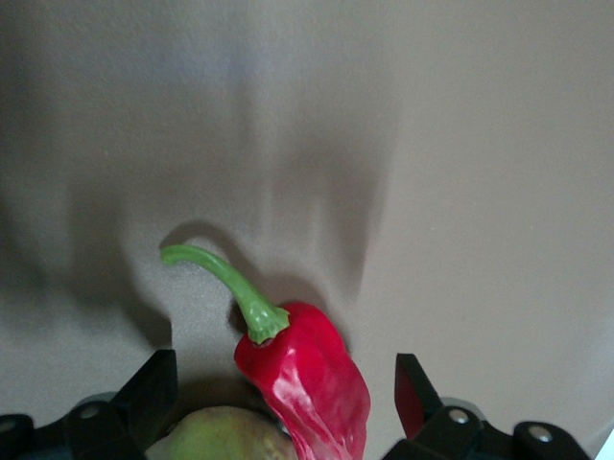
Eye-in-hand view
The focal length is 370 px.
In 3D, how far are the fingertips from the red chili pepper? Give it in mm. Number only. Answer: 35
